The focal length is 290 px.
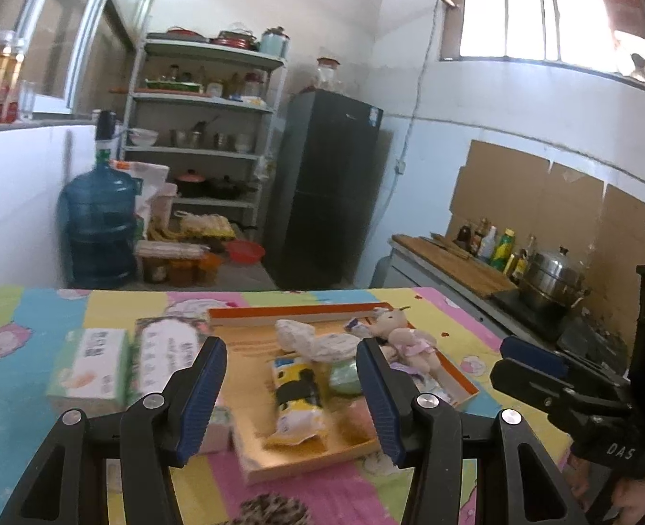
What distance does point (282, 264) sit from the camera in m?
2.154

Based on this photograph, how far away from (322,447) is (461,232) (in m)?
1.622

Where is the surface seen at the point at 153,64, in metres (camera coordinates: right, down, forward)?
(-1.188, -1.459, 1.521)

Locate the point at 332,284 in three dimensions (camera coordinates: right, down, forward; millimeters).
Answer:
(85, 183, 2487)

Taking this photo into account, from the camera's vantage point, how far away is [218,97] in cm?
182.0

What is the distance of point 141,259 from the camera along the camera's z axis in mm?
921

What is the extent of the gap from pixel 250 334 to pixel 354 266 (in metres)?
2.189

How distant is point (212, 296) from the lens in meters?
0.451

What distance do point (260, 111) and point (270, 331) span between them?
1.977m

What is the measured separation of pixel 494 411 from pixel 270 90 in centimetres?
240.3

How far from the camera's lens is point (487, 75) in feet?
4.513

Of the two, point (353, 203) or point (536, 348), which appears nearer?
point (536, 348)

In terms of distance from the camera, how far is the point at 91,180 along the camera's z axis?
704 mm

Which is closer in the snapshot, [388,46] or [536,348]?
[536,348]

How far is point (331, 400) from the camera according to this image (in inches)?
12.02

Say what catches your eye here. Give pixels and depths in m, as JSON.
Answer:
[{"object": "pink dress", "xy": [409, 339], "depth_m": 0.334}, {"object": "orange-rimmed shallow box", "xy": [457, 377], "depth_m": 0.355}, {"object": "yellow-and-black pouch", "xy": [297, 394], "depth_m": 0.265}, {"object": "dark fridge", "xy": [328, 188], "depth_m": 2.074}, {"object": "shelf rack", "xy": [204, 131], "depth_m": 1.910}, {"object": "white knitted cloth", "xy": [304, 339], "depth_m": 0.299}]

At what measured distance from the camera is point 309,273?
2.311 m

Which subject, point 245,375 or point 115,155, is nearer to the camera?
point 245,375
